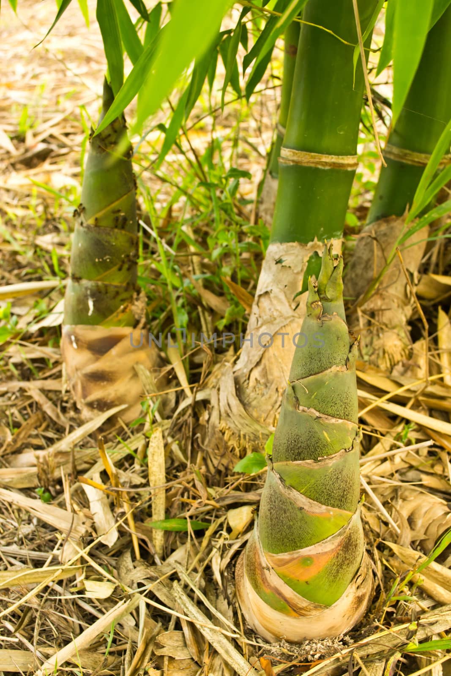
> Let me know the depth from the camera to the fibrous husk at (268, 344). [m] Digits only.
1.037
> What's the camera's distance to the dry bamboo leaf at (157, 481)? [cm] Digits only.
105.3
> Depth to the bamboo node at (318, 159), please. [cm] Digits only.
91.5
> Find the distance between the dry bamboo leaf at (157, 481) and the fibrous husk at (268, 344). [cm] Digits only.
24.4
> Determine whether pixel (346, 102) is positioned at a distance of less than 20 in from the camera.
No.
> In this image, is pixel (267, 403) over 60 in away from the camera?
No.
